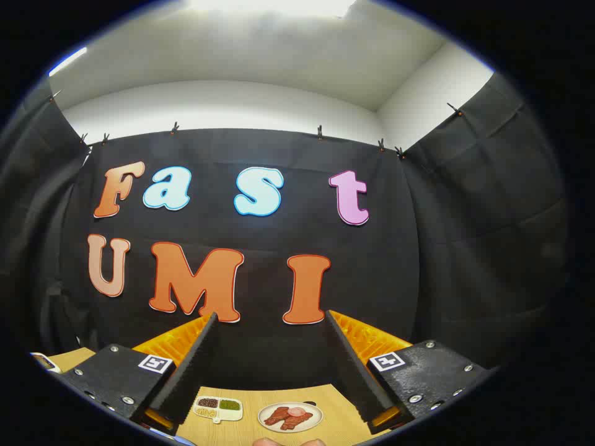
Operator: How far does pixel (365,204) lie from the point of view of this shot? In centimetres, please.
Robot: The camera is 97.7cm from pixel (365,204).
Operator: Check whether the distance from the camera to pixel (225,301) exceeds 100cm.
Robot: No
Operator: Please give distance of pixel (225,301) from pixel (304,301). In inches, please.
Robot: Roughly 11.0in.
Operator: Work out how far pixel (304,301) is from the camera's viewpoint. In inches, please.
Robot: It's 27.0in away.
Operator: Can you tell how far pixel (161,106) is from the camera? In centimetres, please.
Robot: The camera is 174.7cm from pixel (161,106).
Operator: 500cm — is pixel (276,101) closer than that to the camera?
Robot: Yes
